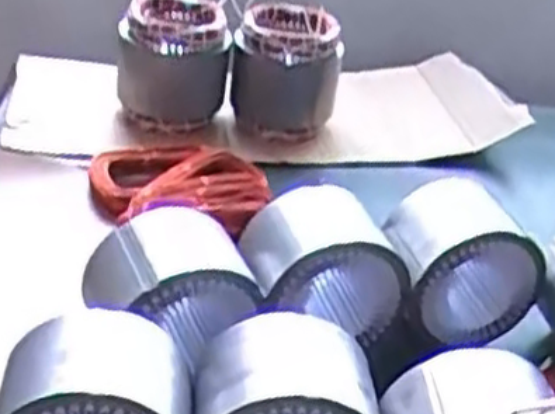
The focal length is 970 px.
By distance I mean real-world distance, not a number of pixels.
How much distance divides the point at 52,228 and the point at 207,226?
264 millimetres

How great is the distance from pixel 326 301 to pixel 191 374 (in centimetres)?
19.7

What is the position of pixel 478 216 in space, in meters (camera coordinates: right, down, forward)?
(0.238, 0.012, 1.150)

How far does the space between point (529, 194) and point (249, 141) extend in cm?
45.5

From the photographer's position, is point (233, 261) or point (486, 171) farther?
point (486, 171)

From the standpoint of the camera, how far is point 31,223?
1093mm

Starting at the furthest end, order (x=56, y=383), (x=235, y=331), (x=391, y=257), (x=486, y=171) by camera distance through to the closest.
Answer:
1. (x=486, y=171)
2. (x=391, y=257)
3. (x=235, y=331)
4. (x=56, y=383)

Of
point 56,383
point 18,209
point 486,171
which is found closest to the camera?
point 56,383

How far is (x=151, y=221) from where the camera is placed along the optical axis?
91.4 cm

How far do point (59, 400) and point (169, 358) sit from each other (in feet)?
0.421

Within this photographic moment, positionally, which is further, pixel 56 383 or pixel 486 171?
pixel 486 171

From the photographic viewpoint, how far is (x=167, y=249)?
0.866 metres

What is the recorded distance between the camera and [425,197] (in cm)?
108.0

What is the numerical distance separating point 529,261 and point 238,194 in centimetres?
35.3

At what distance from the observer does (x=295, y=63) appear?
4.390 ft

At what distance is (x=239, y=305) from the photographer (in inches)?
35.16

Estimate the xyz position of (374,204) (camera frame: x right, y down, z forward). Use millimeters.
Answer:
(107, -3, 1069)

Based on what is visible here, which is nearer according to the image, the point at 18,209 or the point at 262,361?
the point at 262,361

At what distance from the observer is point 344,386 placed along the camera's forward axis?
2.691 feet

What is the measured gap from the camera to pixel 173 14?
135.6 cm

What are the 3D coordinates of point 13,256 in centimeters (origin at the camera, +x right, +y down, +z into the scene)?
(-29.1, 5.4, 107.5)

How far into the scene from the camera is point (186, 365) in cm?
81.8

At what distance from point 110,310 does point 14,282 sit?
0.287m
